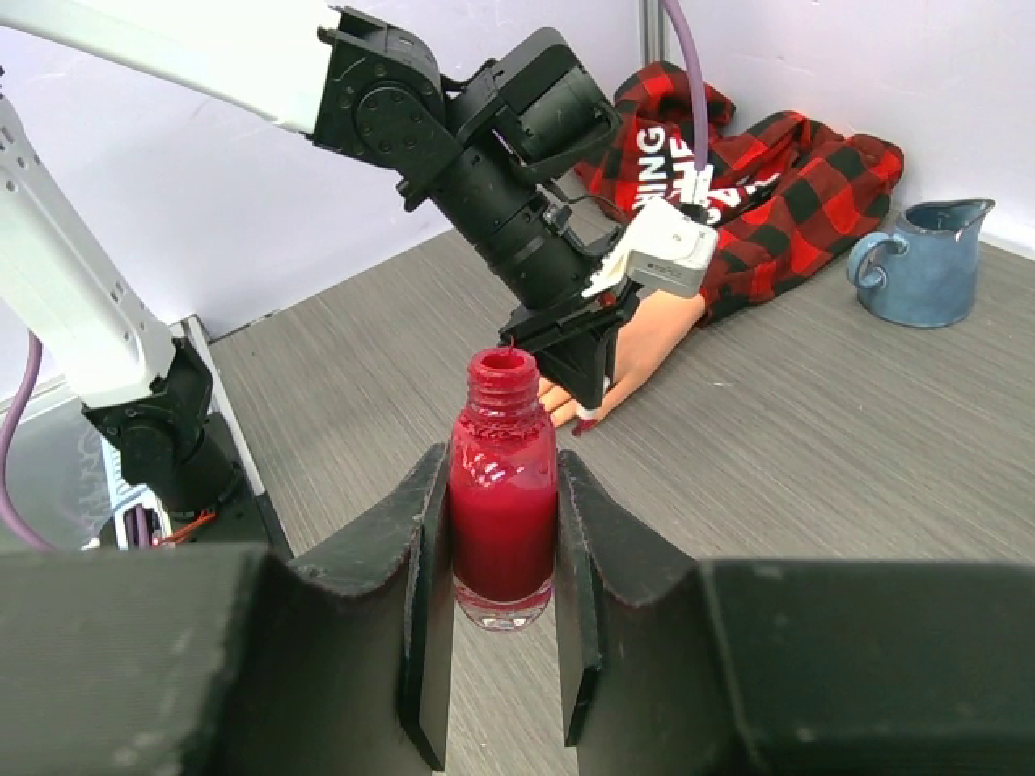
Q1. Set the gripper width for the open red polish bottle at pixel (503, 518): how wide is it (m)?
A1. My estimate is 0.019 meters.

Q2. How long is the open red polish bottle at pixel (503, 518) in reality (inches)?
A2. Around 2.2 inches, longest side.

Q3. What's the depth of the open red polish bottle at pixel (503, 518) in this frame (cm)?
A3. Somewhere near 10.9 centimeters.

